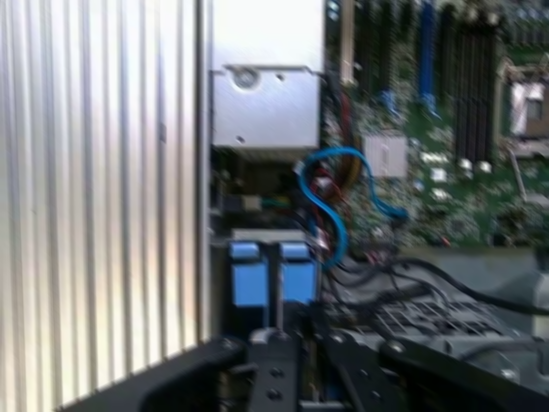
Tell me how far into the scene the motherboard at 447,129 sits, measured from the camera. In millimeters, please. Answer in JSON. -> {"estimate_mm": 346}
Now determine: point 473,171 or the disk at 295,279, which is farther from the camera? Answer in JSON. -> {"estimate": "point 473,171"}
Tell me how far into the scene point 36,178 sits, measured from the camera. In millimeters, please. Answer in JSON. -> {"estimate_mm": 350}
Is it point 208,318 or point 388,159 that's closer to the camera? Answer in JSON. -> {"estimate": "point 208,318"}
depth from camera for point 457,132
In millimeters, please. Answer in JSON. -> {"estimate_mm": 343}
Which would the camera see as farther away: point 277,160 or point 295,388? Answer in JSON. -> {"estimate": "point 277,160"}
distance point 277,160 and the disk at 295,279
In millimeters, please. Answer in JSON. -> {"estimate_mm": 106}
